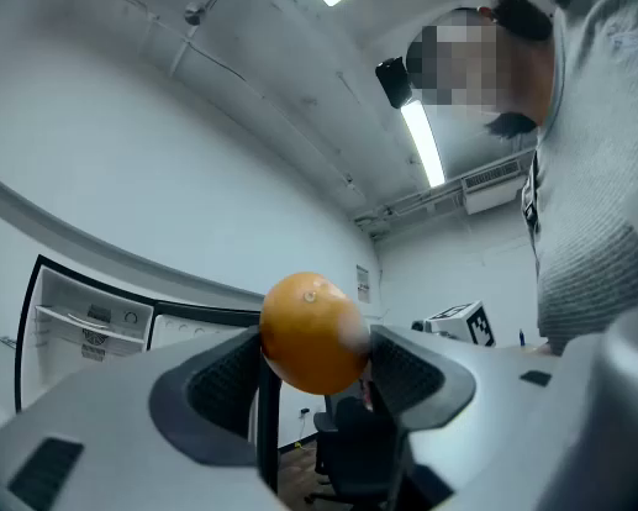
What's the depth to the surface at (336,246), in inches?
98.0
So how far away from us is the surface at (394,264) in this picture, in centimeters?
328.8
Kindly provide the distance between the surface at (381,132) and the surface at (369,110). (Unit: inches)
13.0
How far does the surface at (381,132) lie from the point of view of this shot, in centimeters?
188.1
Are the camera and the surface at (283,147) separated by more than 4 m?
No
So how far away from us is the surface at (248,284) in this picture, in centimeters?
137.2
